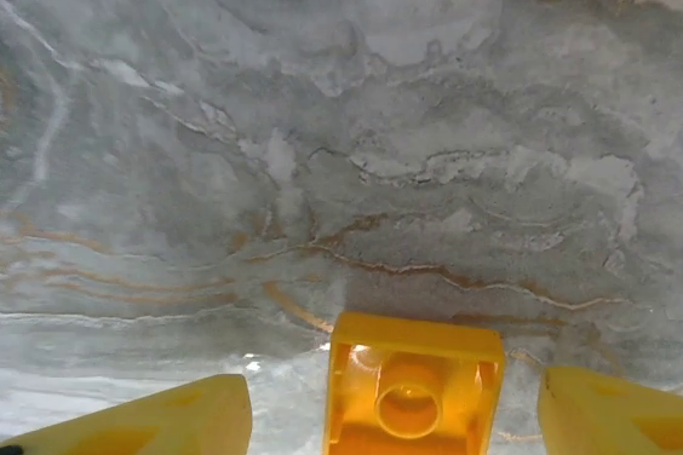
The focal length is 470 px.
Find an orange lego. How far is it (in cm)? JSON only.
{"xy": [413, 385], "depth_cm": 8.5}
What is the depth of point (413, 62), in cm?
8.3
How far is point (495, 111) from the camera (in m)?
0.084
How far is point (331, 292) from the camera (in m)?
0.097
